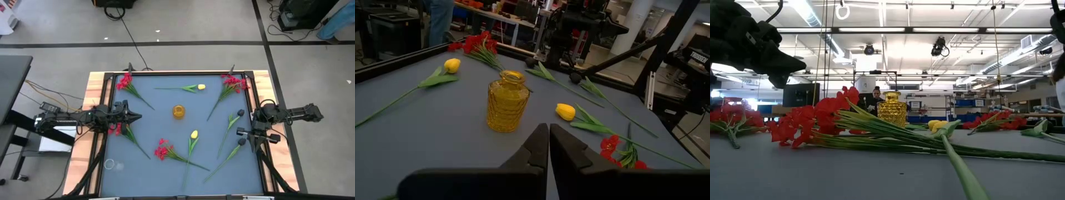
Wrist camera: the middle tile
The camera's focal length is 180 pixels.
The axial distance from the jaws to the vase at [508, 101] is 18.2 centimeters.
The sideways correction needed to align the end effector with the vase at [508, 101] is 5.3 centimeters left.
